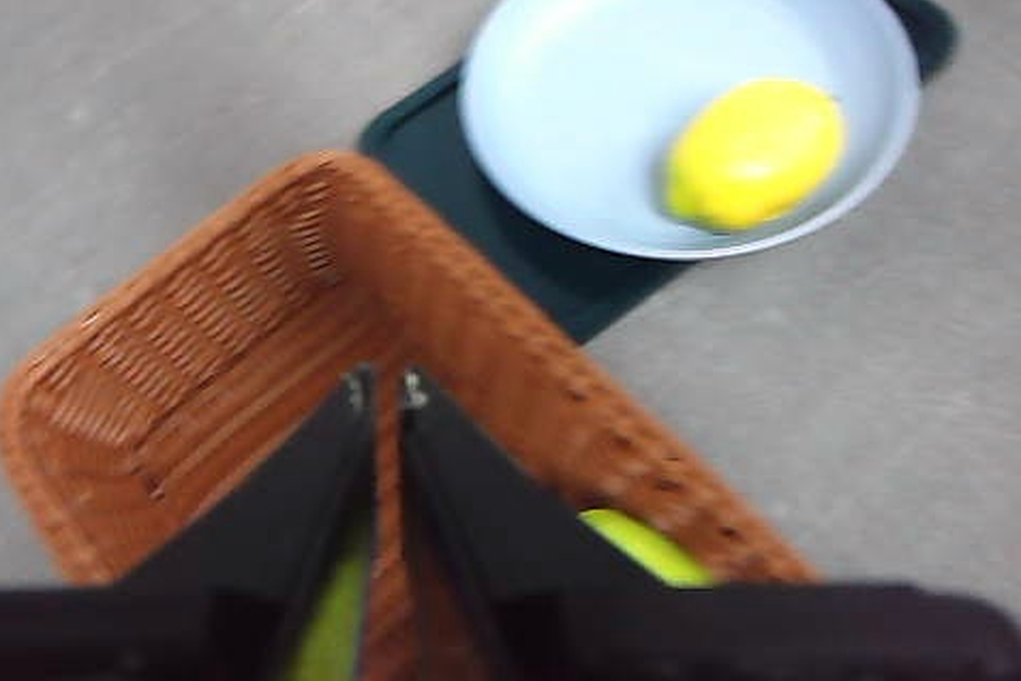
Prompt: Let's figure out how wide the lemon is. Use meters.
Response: Approximately 0.076m

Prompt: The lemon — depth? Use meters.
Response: Approximately 0.407m

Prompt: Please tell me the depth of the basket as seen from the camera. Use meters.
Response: Approximately 0.437m

